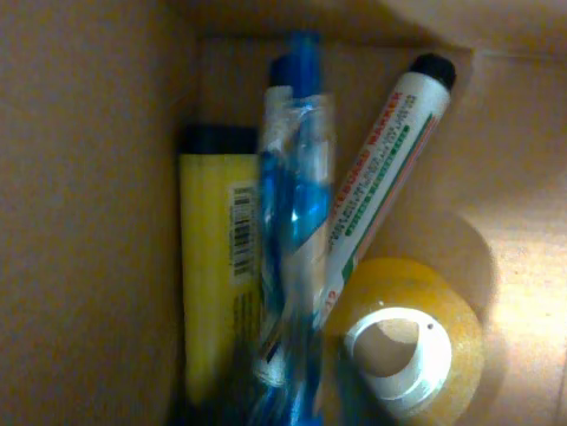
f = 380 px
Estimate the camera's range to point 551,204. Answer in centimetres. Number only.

12.2

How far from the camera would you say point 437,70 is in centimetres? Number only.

10.4

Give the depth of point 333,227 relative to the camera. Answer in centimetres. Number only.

10.5

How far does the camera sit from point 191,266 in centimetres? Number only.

11.0

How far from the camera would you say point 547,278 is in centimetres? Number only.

12.6

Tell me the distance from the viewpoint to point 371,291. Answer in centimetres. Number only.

11.5

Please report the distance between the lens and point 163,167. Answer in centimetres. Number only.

10.1

